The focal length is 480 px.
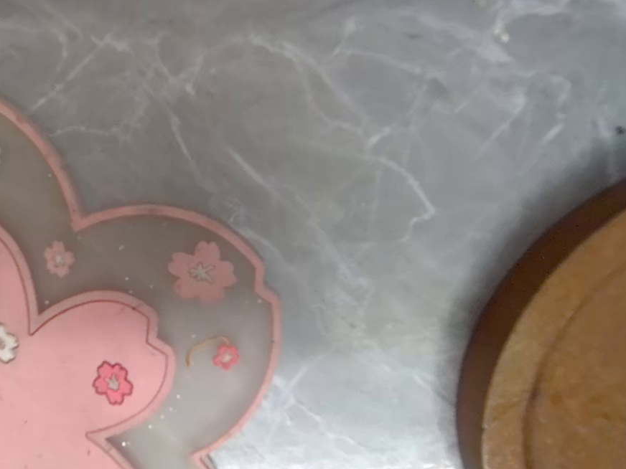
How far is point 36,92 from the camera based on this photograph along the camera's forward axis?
4.02 inches

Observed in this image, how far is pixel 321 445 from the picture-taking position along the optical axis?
13.3 cm

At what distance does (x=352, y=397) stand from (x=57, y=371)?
0.08 m

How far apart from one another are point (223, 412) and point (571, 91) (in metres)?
0.10

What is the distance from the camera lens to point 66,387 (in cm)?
11.5

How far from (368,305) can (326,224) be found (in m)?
0.02

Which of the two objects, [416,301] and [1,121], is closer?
[1,121]

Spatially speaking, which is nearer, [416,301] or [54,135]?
[54,135]

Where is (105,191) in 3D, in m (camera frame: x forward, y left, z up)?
(0.109, 0.050, 0.010)

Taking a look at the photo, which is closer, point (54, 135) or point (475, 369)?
point (54, 135)

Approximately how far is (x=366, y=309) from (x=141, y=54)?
7.9 cm

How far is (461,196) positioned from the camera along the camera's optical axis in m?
0.13

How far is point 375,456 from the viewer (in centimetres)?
13.6

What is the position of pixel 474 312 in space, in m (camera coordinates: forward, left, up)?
(0.134, -0.036, -0.018)

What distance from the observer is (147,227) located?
113 mm

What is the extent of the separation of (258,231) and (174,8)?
5.2 centimetres

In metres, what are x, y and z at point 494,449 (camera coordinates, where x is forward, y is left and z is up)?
(0.129, -0.039, -0.047)

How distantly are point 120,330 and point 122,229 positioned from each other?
0.082 feet

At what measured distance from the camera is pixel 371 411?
0.13 metres

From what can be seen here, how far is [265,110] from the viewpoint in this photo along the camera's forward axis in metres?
0.12

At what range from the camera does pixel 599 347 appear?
0.431 ft
